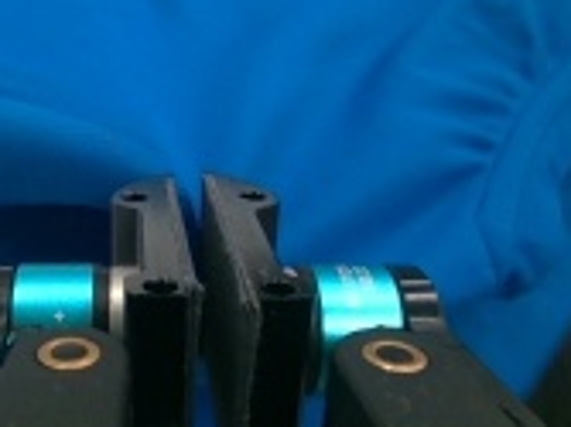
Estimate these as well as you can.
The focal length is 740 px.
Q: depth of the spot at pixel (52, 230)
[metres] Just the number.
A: 0.169
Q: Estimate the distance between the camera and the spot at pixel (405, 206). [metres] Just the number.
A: 0.193
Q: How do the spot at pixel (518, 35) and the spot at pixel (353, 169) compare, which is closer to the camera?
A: spot at pixel (353, 169)
